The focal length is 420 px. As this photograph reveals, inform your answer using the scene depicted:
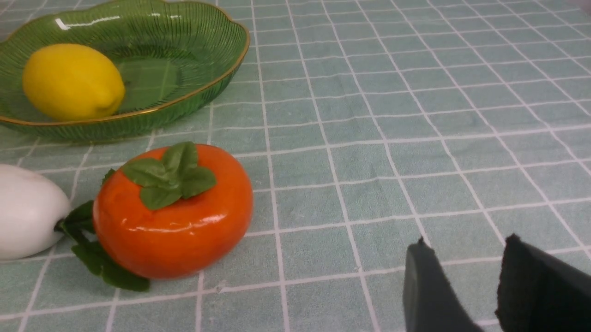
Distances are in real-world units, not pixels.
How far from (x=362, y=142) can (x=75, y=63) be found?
227 mm

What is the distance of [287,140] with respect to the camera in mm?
334

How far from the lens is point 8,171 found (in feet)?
0.81

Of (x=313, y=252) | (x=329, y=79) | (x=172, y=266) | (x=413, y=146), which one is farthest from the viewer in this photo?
(x=329, y=79)

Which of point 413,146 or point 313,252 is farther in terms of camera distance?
point 413,146

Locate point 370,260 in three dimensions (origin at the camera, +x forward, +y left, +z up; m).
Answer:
(0.249, -0.040, -0.052)

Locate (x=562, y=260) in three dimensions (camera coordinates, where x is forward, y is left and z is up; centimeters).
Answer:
(24.5, -15.0, -5.1)

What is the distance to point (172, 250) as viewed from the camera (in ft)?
0.68

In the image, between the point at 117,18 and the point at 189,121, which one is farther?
the point at 117,18

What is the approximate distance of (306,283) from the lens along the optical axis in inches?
9.43

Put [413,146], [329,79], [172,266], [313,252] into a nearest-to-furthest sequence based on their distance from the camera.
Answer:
[172,266] → [313,252] → [413,146] → [329,79]

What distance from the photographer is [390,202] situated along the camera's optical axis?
0.925 ft

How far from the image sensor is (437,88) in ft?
1.25

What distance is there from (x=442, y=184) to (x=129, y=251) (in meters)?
0.20

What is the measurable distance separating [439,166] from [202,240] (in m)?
0.18

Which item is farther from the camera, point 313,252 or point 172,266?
point 313,252

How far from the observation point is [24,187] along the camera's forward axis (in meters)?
0.24

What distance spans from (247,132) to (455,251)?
184 mm

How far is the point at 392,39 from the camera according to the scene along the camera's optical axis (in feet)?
1.48

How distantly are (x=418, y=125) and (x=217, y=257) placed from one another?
201 mm

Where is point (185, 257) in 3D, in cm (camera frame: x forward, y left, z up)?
(21.0, 5.9, -4.2)

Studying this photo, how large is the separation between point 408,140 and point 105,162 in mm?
235

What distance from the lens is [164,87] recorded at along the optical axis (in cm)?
39.3
